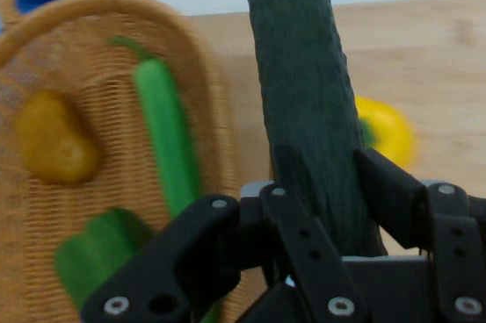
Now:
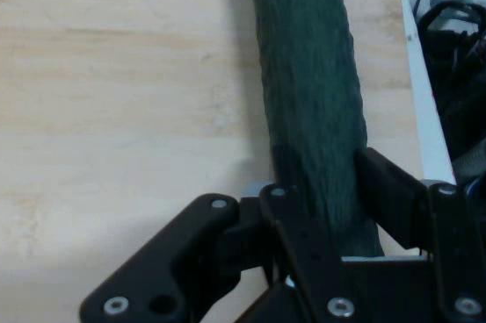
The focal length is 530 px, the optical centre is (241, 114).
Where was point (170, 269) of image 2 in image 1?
on the gripper
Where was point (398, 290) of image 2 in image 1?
on the gripper
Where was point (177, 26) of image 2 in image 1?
out of view
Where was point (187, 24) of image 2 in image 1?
out of view
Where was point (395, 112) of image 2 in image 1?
out of view
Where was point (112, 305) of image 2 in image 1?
on the gripper
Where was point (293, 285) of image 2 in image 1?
on the gripper
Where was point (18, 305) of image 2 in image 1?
out of view
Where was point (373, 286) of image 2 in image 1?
on the gripper
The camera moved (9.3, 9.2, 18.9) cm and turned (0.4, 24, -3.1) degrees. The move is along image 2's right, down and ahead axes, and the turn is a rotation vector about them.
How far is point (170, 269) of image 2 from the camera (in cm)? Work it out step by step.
Match in image 1: it moves with the camera, so can't triangulate
Estimated depth ≈ 11.3 cm
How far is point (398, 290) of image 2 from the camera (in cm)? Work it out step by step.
Match in image 1: it moves with the camera, so can't triangulate
Estimated depth ≈ 11.2 cm
